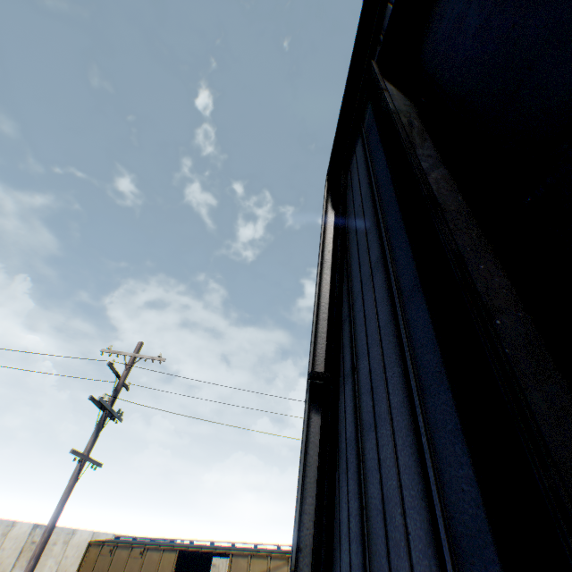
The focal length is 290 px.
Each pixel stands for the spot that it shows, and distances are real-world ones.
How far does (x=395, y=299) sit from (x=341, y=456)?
87.2 inches

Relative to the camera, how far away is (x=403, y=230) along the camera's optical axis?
296cm

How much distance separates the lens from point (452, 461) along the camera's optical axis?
1704mm

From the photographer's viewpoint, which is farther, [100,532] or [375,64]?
[100,532]

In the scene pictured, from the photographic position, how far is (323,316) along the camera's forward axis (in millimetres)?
5391

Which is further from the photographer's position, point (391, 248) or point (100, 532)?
point (100, 532)

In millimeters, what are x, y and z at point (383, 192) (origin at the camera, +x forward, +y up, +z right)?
(3773, 1232, 1291)

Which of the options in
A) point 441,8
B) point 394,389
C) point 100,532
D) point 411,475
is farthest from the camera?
point 100,532

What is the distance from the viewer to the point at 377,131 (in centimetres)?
458

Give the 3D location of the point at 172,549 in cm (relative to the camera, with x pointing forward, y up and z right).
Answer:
(1281, -1179, -506)

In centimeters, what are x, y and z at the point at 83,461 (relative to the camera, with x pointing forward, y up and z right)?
(841, -516, -595)

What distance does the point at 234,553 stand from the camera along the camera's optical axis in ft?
39.5

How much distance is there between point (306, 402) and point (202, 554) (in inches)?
651

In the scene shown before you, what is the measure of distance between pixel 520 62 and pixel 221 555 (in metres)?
20.6

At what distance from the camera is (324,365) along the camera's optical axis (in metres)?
4.94

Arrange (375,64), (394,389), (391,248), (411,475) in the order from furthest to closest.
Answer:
(375,64) → (391,248) → (394,389) → (411,475)

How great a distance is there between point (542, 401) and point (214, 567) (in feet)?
80.2

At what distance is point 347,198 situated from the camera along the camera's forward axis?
238 inches

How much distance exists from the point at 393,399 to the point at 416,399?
38cm

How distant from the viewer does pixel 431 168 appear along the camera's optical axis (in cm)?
283

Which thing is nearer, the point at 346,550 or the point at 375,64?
the point at 346,550

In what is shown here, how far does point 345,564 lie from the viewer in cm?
298

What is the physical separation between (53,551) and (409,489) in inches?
1021
